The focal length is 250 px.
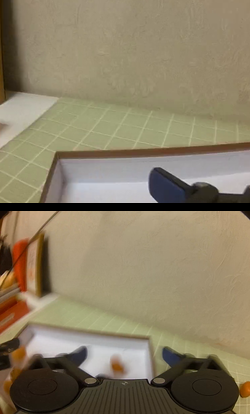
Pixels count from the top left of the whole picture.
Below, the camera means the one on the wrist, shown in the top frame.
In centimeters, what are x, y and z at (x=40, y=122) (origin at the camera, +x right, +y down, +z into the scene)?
(-14.4, 3.7, 40.4)

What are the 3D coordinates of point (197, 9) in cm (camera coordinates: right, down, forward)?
(12.6, -15.2, 38.3)

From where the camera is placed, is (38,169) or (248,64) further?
(248,64)

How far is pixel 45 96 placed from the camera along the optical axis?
516 millimetres

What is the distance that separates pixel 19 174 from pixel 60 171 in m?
0.070

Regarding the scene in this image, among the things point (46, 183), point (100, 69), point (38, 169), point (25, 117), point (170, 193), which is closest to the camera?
point (170, 193)

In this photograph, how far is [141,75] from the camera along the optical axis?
1.515 ft

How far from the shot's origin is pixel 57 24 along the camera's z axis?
473 mm

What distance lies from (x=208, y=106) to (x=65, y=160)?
0.947ft

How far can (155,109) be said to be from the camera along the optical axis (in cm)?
47.8

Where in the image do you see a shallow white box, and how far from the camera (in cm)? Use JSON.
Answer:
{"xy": [111, 169], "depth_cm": 27.3}

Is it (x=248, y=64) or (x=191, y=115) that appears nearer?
(x=248, y=64)

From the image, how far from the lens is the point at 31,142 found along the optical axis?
0.350 metres

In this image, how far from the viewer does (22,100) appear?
1.657 ft

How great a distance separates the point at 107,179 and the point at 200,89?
0.249 m

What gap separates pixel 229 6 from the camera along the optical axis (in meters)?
0.364

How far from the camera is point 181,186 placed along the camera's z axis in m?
0.109

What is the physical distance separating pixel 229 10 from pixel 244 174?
0.252 metres
